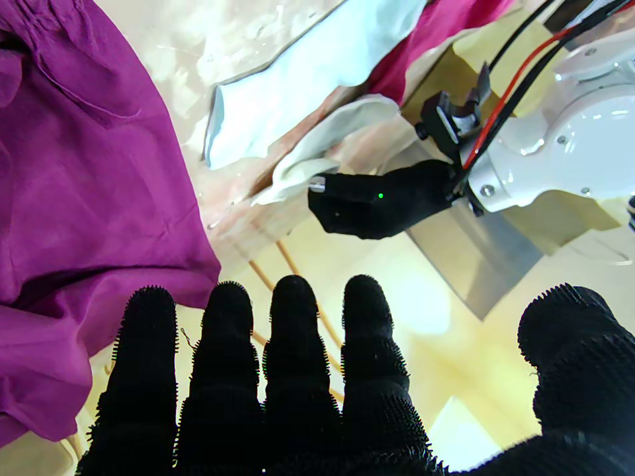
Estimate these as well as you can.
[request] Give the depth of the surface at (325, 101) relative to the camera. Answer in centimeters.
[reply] 28.6 centimetres.
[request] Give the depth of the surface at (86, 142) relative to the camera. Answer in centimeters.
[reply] 13.6 centimetres.
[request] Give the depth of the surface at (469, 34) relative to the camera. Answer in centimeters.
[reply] 42.2 centimetres.
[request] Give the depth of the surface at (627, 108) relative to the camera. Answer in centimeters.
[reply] 22.7 centimetres.
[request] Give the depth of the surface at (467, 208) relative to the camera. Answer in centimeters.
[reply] 84.1 centimetres.
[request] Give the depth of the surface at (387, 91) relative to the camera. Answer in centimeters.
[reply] 33.2 centimetres.
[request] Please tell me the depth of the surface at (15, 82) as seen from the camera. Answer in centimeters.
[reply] 9.9 centimetres.
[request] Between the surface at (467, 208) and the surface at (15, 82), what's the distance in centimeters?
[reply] 85.7 centimetres.
